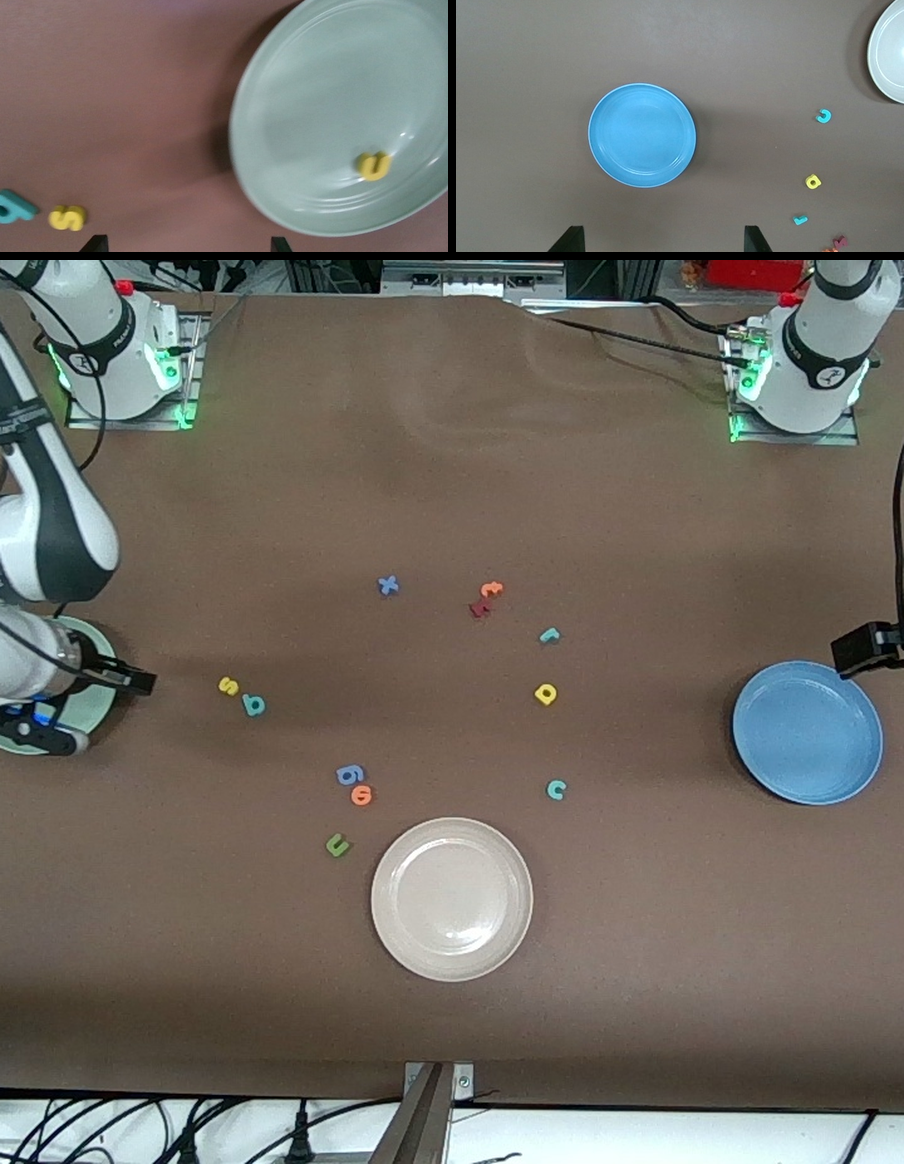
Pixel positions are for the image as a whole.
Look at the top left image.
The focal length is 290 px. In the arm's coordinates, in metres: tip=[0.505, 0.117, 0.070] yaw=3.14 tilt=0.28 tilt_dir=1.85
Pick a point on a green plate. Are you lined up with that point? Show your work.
Green plate: pixel (321, 71)
Going straight down, the gripper lands at: (188, 177)
Offset right in the picture ≈ 0.099 m
Offset up in the picture ≈ 0.083 m
Picture right, in the arm's axes = (cos(yaw), sin(yaw)) = (cos(3.14), sin(3.14)) = (-1.000, 0.002)
Picture up, in the arm's axes = (-sin(yaw), cos(yaw)) = (-0.002, -1.000)
Move = offset right * picture right + offset up * picture up = 0.099 * (-1.000, 0.002) + 0.083 * (-0.002, -1.000) = (-0.099, -0.083) m
New position = tip + move = (0.505, 0.117) + (-0.099, -0.083) = (0.406, 0.034) m
Length of the move = sqrt((-0.099)^2 + (-0.083)^2) = 0.129 m
Lined up (within 0.02 m)? 0.129 >= 0.02, so no
